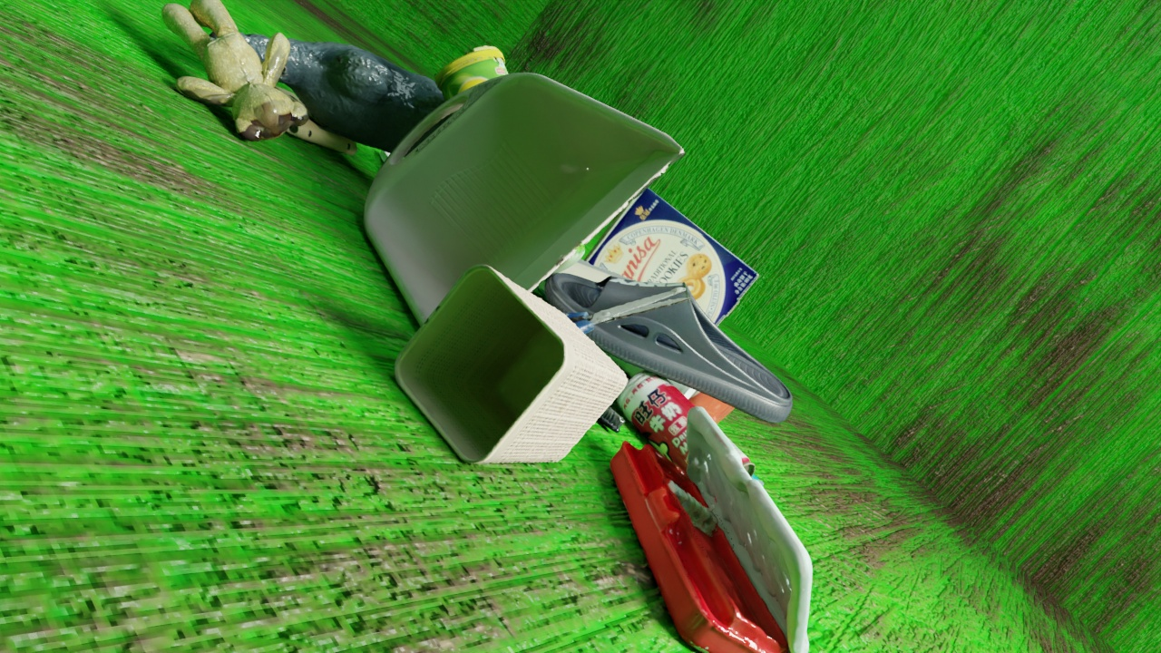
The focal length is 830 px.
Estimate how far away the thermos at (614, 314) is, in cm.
95.4
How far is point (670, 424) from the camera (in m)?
0.729
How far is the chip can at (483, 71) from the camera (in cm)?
80.6
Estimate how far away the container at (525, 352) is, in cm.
52.0
